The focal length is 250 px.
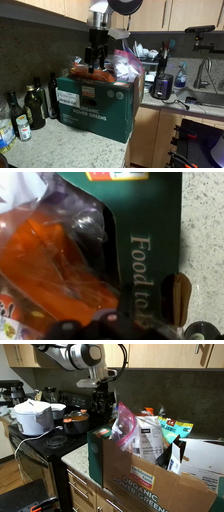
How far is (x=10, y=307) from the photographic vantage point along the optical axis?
0.281 metres

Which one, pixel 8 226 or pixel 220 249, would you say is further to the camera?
pixel 220 249

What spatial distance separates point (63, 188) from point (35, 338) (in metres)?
0.154

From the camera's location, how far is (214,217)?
1.559 ft

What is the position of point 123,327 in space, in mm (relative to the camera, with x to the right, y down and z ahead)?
(5, 31, 107)

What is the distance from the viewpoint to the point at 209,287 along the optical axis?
54.1 cm

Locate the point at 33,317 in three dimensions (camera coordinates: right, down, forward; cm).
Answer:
(-7.7, 6.1, 26.5)

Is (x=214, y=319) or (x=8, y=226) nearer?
(x=8, y=226)

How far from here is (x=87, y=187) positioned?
210mm

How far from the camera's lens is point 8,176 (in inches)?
6.66

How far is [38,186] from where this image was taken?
0.612ft

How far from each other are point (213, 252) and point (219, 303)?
137 mm

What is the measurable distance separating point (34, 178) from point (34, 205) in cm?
1.8

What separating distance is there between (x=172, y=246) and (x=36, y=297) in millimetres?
133

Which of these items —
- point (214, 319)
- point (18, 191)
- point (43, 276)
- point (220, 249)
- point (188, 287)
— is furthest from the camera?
point (214, 319)

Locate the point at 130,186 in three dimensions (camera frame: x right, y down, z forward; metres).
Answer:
(0.015, -0.055, 0.202)

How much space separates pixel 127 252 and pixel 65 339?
0.436 ft

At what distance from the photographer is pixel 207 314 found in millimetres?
572

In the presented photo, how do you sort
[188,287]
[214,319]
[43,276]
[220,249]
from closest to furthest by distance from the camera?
[188,287] < [43,276] < [220,249] < [214,319]

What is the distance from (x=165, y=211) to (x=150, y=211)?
0.041 feet

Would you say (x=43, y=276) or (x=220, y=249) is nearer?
(x=43, y=276)

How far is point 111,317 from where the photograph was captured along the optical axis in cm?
11.5

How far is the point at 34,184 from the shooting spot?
0.183 meters
